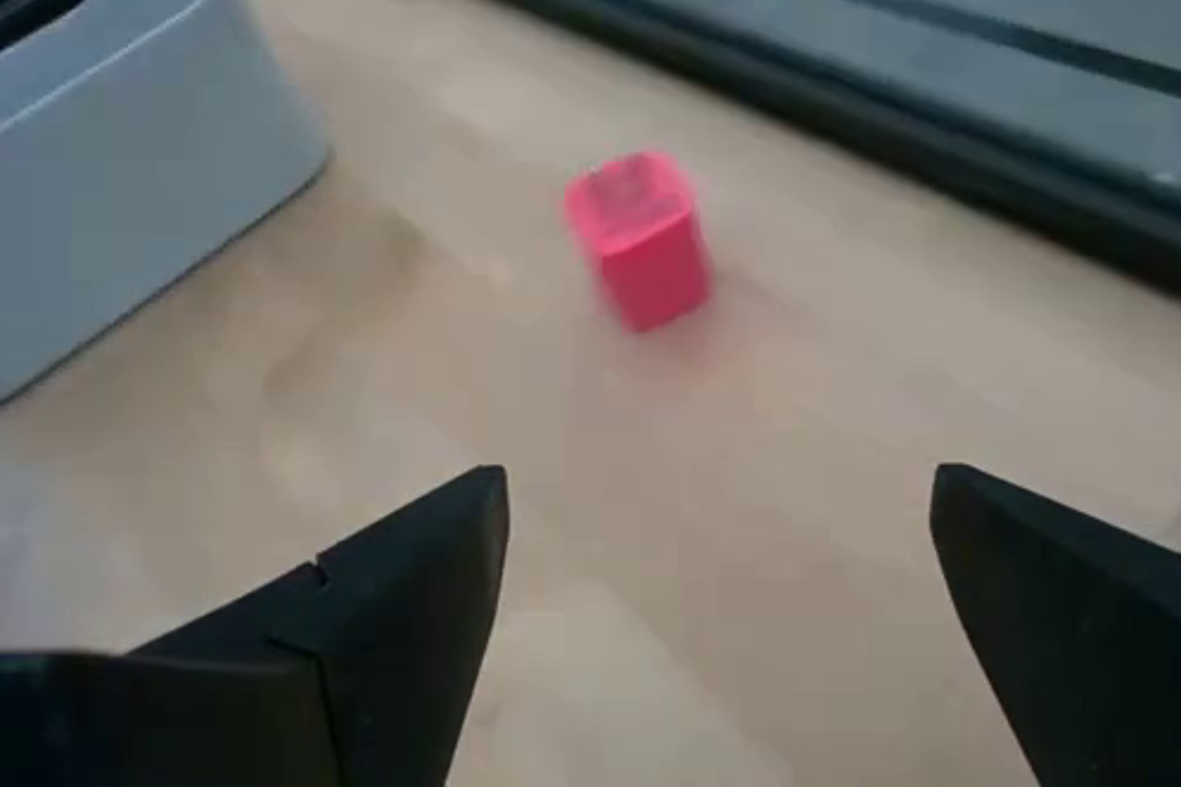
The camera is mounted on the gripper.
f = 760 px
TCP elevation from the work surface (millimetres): 89
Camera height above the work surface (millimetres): 190
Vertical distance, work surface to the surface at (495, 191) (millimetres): 0
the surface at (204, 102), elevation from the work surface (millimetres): 59
